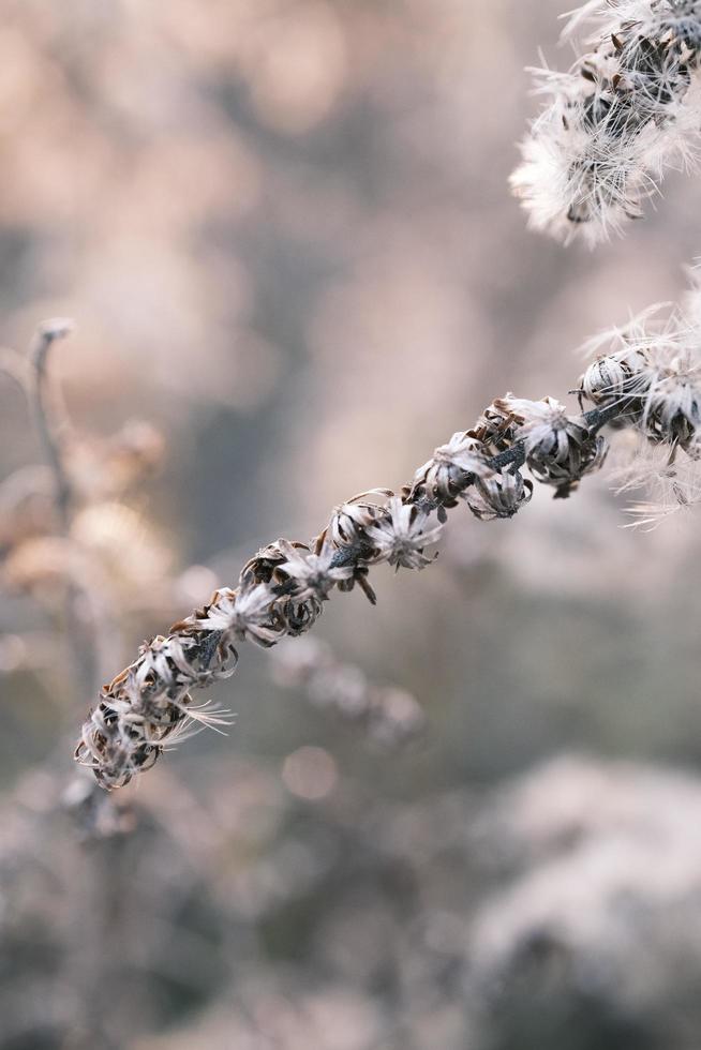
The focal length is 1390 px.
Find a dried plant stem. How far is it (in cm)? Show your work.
Position in the image: (329, 567)
Edge pixels: (76, 751), (625, 400)
Size in the image = √((625 - 76)² + (751 - 400)²) = 652 px
Physical size ≈ 6.2 cm
Depth = focal length × physical size / size in the image = 1390 × 6.2 / 652 = 13.2 cm
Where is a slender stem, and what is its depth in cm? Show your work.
Position in the image: (49, 418)
Edge pixels: (43, 326), (64, 534)
Size in the image = √((64 - 43)² + (534 - 326)²) = 209 px
Physical size ≈ 2.8 cm
Depth = focal length × physical size / size in the image = 1390 × 2.8 / 209 = 18.6 cm
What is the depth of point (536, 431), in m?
0.134
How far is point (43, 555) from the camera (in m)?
0.208
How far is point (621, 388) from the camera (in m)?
0.137
